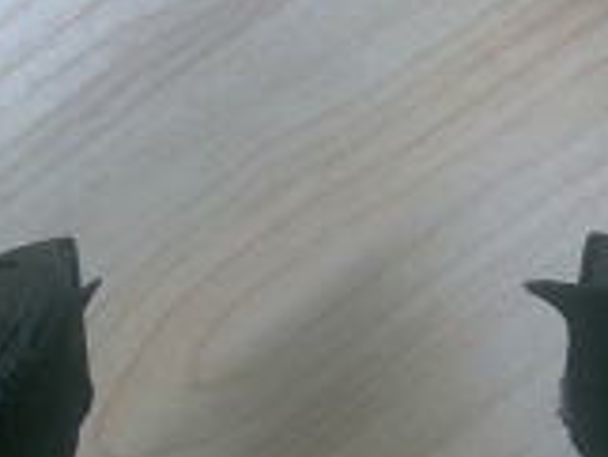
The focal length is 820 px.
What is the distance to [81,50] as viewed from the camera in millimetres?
153

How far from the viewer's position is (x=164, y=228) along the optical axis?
150mm

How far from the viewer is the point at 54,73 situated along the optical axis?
152 mm

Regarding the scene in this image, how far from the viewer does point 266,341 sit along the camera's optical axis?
0.148m

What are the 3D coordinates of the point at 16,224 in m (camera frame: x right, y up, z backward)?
(-0.053, 0.000, -0.150)

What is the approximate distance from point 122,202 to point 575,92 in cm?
8.5

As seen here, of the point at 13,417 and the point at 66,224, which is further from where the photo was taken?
the point at 66,224

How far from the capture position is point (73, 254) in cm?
10.8

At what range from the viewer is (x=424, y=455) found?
14.7 cm

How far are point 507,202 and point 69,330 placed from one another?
8.5 centimetres

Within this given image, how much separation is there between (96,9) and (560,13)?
8.5 cm

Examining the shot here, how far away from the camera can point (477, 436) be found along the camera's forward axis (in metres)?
0.147

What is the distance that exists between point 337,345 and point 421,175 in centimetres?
3.4

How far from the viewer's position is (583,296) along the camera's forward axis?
10.4cm

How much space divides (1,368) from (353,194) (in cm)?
8.5

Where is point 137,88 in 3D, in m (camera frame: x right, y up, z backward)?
(-0.030, 0.025, -0.152)

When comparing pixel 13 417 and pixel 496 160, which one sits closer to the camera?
pixel 13 417

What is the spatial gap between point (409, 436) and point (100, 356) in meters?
0.058

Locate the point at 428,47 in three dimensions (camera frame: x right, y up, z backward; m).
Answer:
(0.022, 0.032, -0.154)

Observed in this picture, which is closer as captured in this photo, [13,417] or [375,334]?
[13,417]

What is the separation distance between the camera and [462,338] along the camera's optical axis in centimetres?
14.9
